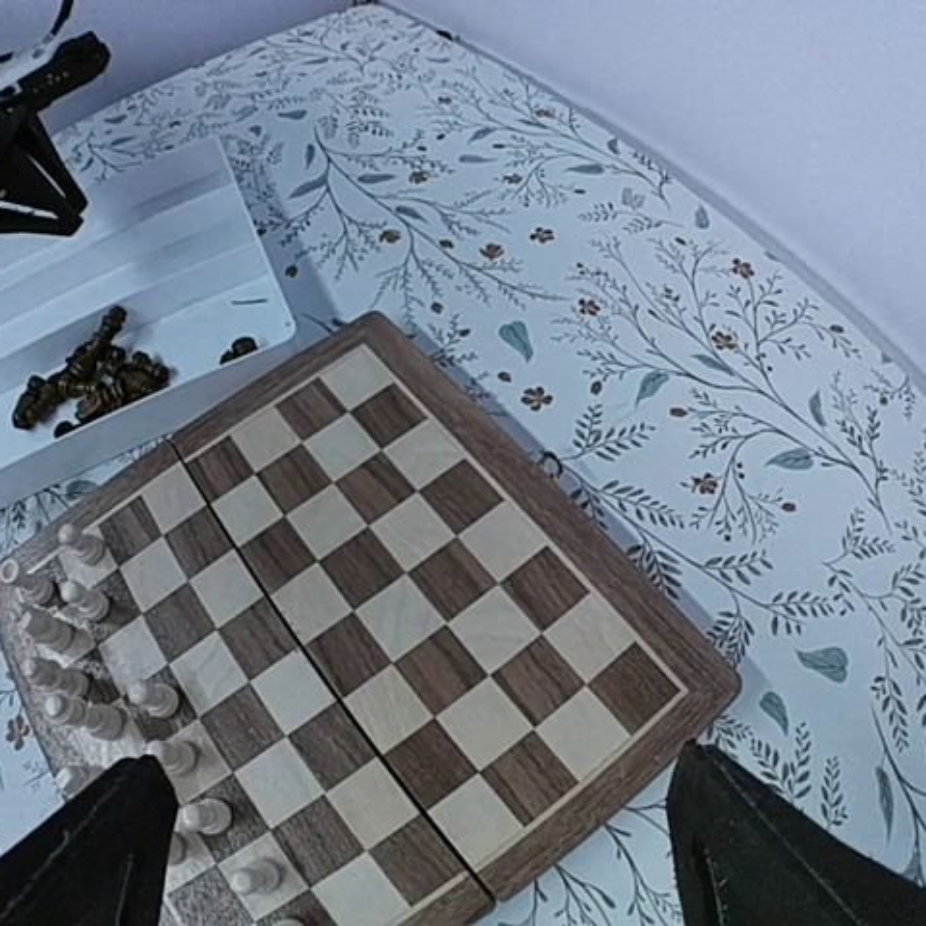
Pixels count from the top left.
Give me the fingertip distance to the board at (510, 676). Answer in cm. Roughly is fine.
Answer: 19 cm away.
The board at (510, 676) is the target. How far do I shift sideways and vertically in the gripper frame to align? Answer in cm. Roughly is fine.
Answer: Move 4 cm to the right and 11 cm down.
